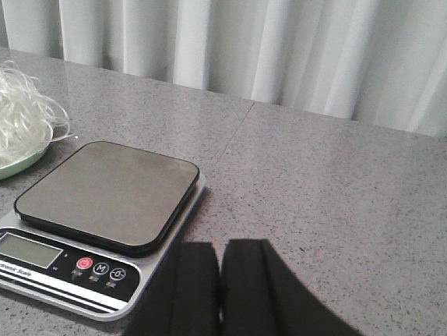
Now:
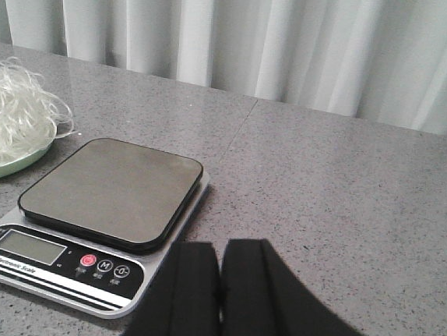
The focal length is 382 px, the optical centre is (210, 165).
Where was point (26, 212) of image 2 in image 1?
[22, 215]
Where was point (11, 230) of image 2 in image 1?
[7, 233]
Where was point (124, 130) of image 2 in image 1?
[121, 133]
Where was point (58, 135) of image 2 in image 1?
[54, 138]
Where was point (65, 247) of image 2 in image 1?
[61, 250]
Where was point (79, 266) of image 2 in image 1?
[75, 269]
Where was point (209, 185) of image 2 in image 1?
[205, 188]
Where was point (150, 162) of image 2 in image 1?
[146, 165]
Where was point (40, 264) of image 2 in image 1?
[36, 267]
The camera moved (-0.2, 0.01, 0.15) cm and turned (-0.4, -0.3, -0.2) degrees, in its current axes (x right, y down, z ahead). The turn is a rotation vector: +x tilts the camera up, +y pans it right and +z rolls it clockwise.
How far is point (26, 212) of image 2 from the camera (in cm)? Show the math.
In image 1: (22, 215)
Lens distortion: small
Without the rotation = (22, 215) rotated by (0.4, 0.3, 0.2) degrees = (24, 212)
Parallax in x = 24 - 26 = -2 px, too small to triangulate
Estimated depth: about 32.8 cm
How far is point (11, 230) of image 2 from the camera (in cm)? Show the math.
In image 1: (7, 233)
Lens distortion: small
Without the rotation = (7, 233) rotated by (0.4, 0.3, 0.2) degrees = (10, 229)
Parallax in x = 10 - 11 = -1 px, too small to triangulate
Estimated depth: about 32.2 cm
